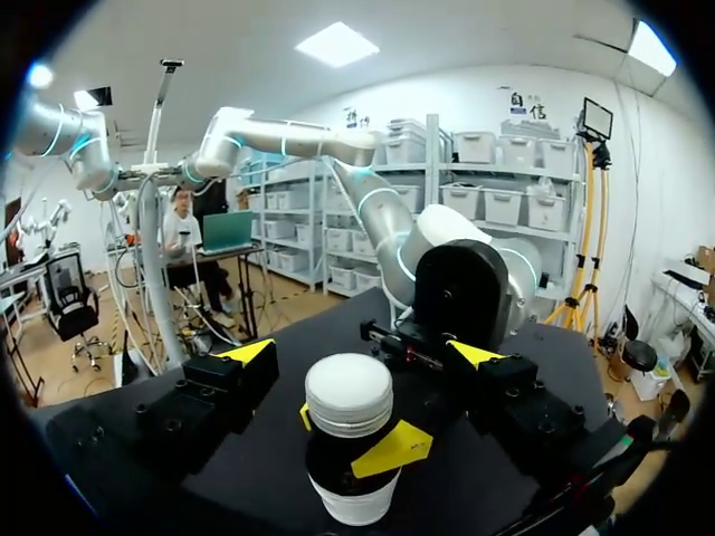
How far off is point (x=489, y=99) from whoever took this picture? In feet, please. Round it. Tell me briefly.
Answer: Estimated at 5 ft.
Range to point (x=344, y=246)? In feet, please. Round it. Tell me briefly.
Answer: It's roughly 7 ft from the lens.
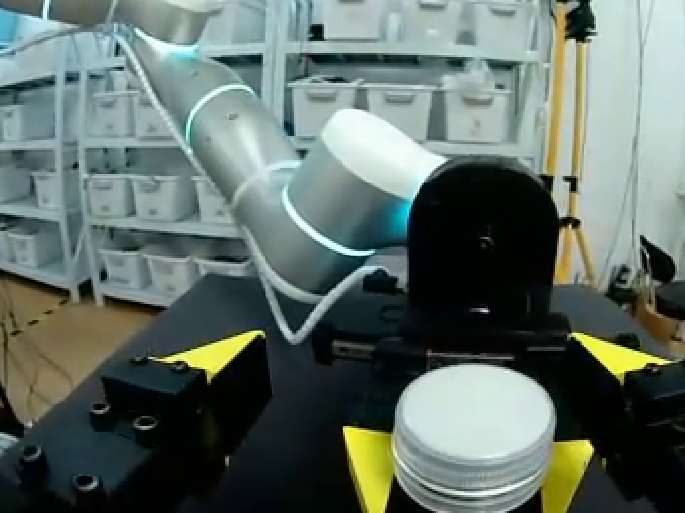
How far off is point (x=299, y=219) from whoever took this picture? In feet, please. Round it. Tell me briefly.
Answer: Estimated at 1 ft.
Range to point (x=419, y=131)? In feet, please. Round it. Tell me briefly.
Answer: It's roughly 5 ft from the lens.
